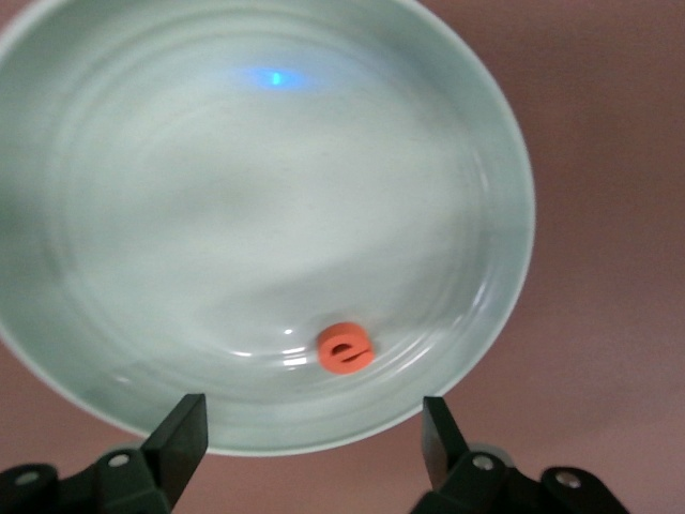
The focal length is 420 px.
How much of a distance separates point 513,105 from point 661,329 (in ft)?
0.502

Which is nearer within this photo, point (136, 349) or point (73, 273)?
point (73, 273)

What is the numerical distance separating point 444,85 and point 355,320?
10.6 cm

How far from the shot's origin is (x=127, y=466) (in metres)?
0.106

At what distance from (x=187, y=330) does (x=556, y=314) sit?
6.91 inches

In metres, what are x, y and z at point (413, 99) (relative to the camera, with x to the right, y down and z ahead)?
(0.023, -0.054, 0.140)

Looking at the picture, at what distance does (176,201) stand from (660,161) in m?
0.193

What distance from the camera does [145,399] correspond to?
0.185 metres

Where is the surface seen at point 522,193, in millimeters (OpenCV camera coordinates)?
(61, -23, 142)

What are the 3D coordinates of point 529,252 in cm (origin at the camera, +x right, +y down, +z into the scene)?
(6.7, -0.2, 15.0)

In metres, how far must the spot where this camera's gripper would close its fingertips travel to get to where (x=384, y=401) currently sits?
0.046

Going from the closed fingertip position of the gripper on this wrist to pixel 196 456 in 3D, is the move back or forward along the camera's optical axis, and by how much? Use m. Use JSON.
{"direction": "back", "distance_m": 0.022}

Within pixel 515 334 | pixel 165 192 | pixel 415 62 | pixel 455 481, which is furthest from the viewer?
pixel 515 334

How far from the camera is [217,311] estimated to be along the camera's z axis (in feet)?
0.598

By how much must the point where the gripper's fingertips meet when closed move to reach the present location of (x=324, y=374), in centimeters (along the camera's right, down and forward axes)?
(0.1, -0.3, 3.8)

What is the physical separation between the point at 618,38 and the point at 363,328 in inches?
5.82

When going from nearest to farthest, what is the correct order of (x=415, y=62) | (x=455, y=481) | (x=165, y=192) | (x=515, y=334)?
1. (x=455, y=481)
2. (x=415, y=62)
3. (x=165, y=192)
4. (x=515, y=334)

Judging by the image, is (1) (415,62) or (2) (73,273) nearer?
(1) (415,62)

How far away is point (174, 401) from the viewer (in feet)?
0.633

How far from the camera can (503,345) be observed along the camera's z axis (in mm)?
211

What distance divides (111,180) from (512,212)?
0.477 feet

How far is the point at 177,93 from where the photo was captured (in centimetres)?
13.7

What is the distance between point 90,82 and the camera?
129mm

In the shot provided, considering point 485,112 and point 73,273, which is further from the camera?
point 73,273

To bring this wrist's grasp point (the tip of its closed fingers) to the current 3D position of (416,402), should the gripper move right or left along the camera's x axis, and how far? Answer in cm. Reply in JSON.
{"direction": "right", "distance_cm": 4.4}

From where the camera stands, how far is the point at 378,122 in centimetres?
14.7

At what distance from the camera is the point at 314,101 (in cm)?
14.3
